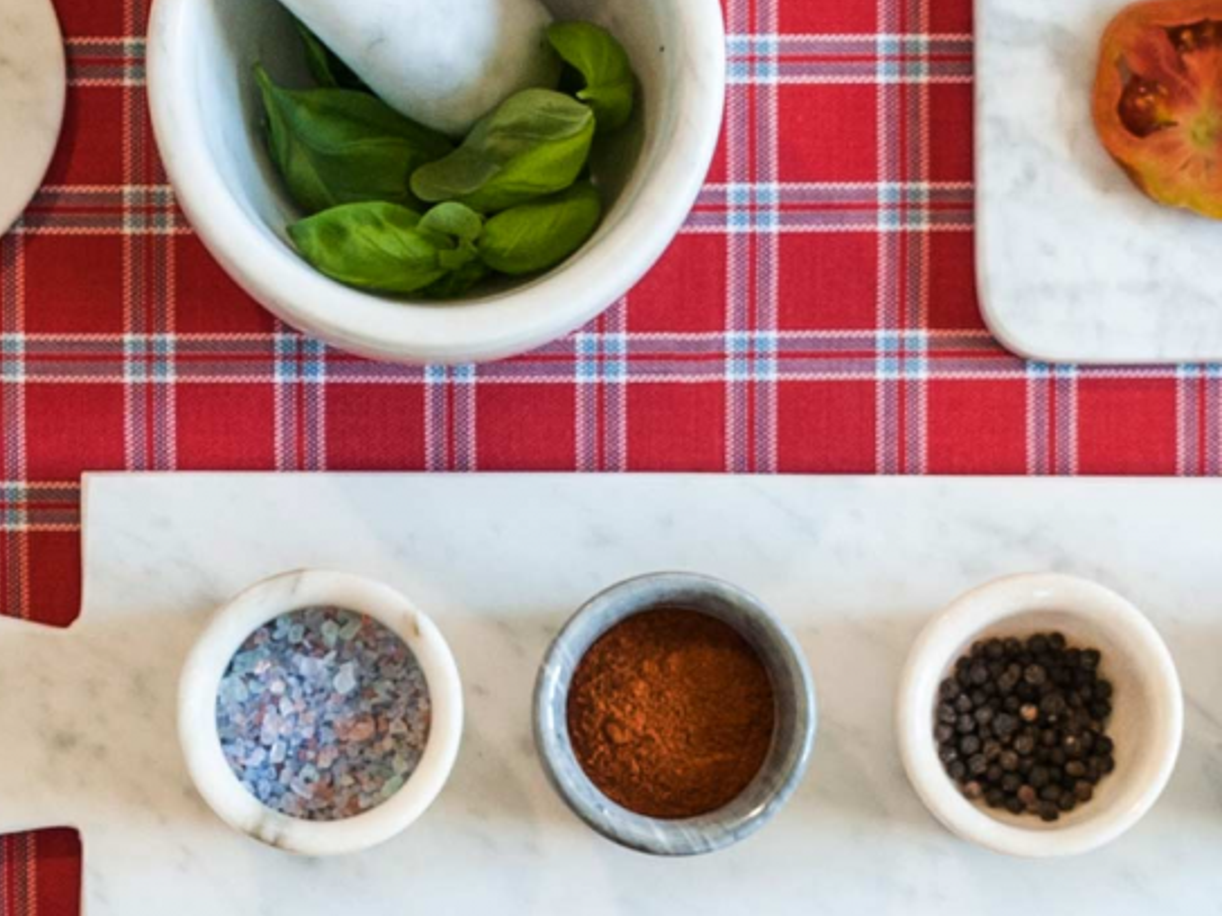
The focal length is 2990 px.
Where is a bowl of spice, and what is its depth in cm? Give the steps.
Location: (676, 714)
Edge pixels: (572, 617), (777, 811)
Span in pixels = sqrt((777 - 572)^2 + (811 - 617)^2) = 282 px
Physical span: about 6.7 cm
Depth = focal length * physical span / span in pixels = 2990 * 6.7 / 282 = 71.0 cm
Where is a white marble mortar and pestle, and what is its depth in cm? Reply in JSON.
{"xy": [421, 21], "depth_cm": 67.3}
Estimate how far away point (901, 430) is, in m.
0.752
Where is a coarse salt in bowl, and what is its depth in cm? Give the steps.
Location: (219, 712)
Edge pixels: (194, 784), (442, 638)
Span in pixels = sqrt((442 - 194)^2 + (784 - 638)^2) = 288 px
Physical span: about 6.8 cm
Depth = focal length * physical span / span in pixels = 2990 * 6.8 / 288 = 70.6 cm
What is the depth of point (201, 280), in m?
0.753
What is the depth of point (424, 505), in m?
0.746
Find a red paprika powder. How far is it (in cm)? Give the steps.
Location: (671, 714)
Edge pixels: (624, 620), (716, 806)
Span in pixels = sqrt((716 - 624)^2 + (806 - 620)^2) = 208 px
Physical span: about 5.0 cm
Depth = focal length * physical span / span in pixels = 2990 * 5.0 / 208 = 71.9 cm
